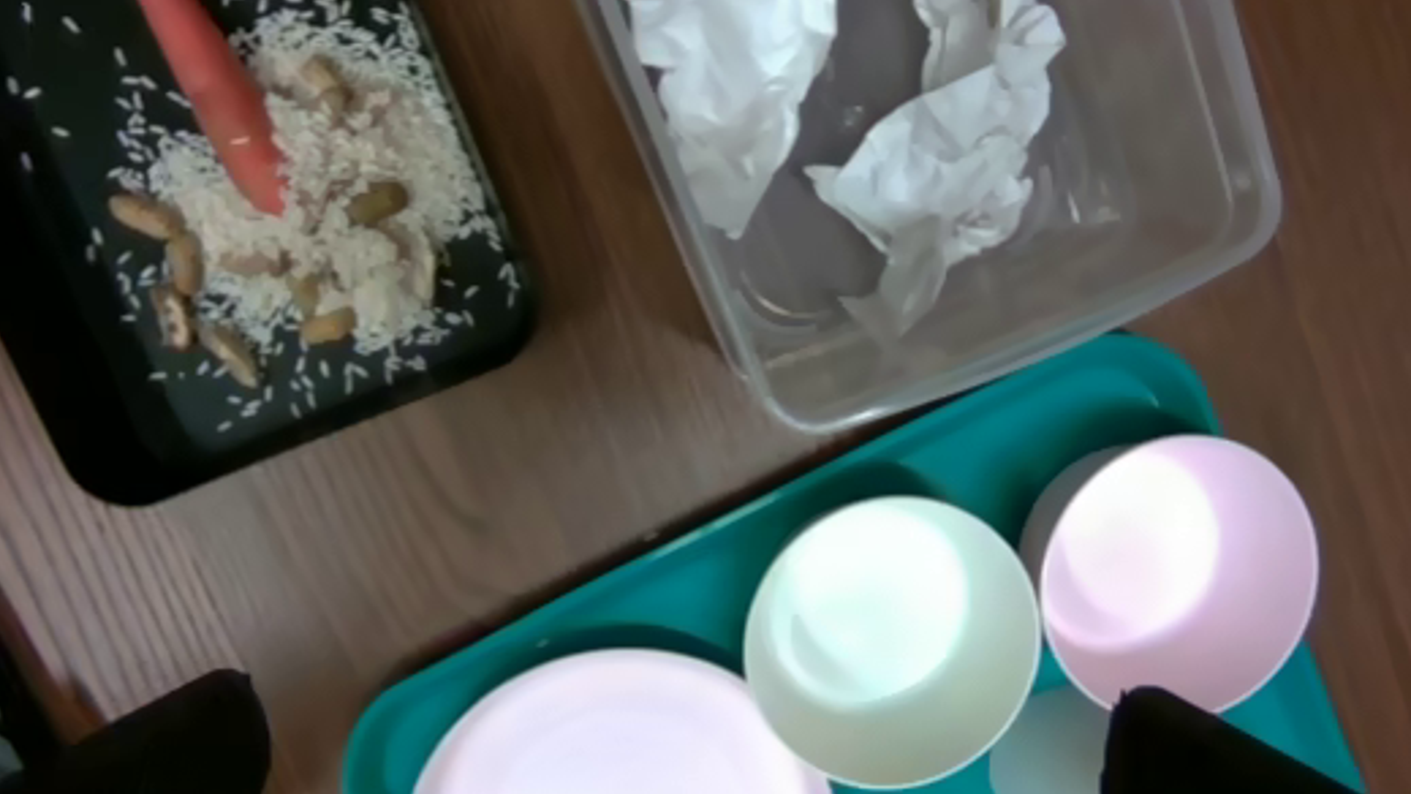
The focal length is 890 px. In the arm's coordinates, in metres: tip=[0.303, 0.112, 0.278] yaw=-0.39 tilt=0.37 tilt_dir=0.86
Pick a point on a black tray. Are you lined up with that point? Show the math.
Black tray: at (88, 403)
Spot straight below the gripper: (605, 417)
Gap right in the picture ≈ -0.203 m
Gap up in the picture ≈ 0.007 m
Picture right, in the arm's axes = (cos(yaw), sin(yaw)) = (cos(-0.39), sin(-0.39)) = (0.925, -0.380)
Picture up, in the arm's axes = (-sin(yaw), cos(yaw)) = (0.380, 0.925)
Move = gap right × picture right + gap up × picture up = -0.203 × (0.925, -0.380) + 0.007 × (0.380, 0.925) = (-0.185, 0.084) m
New position = tip + move = (0.303, 0.112) + (-0.185, 0.084) = (0.118, 0.196) m
Distance to move = √((-0.185)² + 0.084²) = 0.203 m
Lined up (within 0.02 m)? 0.203 ≥ 0.02, so no
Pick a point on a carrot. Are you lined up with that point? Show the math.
Carrot: at (197, 55)
Spot straight below the gripper: (605, 417)
Gap right in the picture ≈ -0.149 m
Gap up in the picture ≈ 0.137 m
Picture right, in the arm's axes = (cos(yaw), sin(yaw)) = (cos(-0.39), sin(-0.39)) = (0.925, -0.380)
Picture up, in the arm's axes = (-sin(yaw), cos(yaw)) = (0.380, 0.925)
Move = gap right × picture right + gap up × picture up = -0.149 × (0.925, -0.380) + 0.137 × (0.380, 0.925) = (-0.086, 0.183) m
New position = tip + move = (0.303, 0.112) + (-0.086, 0.183) = (0.217, 0.295) m
Distance to move = √((-0.086)² + 0.183²) = 0.202 m
Lined up (within 0.02 m)? 0.202 ≥ 0.02, so no
